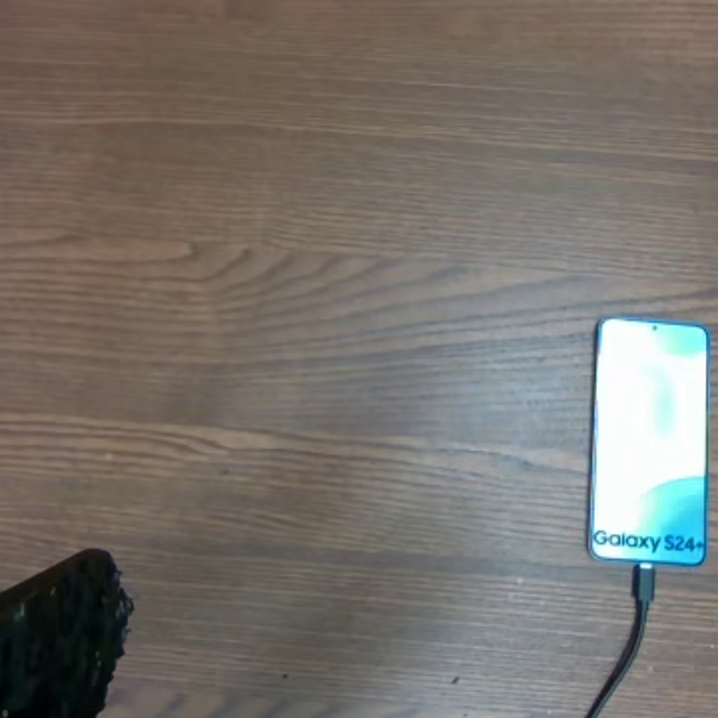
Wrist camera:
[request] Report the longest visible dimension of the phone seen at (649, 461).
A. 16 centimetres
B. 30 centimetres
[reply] A
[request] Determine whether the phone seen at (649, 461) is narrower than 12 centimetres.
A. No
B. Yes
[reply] B
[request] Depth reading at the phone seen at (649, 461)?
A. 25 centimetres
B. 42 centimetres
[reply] B
